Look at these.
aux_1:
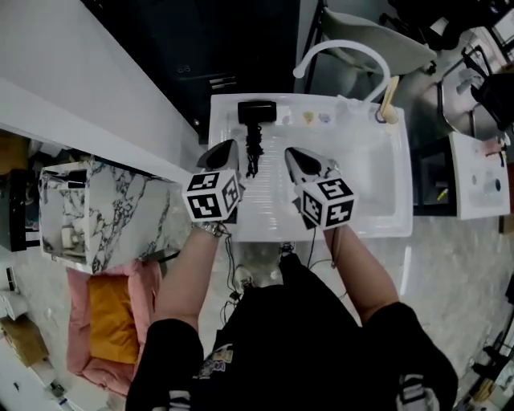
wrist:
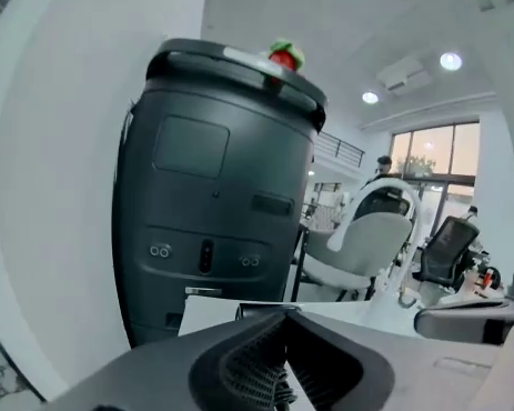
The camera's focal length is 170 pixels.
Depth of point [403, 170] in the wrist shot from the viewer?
~4.47 meters
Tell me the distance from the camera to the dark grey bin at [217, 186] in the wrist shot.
~0.40 meters
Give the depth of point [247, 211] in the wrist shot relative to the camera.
~0.43 meters
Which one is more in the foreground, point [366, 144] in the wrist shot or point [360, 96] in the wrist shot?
Point [360, 96] in the wrist shot
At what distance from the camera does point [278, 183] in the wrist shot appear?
~0.44 meters
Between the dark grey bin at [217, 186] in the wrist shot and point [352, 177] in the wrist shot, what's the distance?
~6.87 meters
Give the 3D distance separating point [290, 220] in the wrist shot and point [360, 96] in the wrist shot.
~6.48 meters
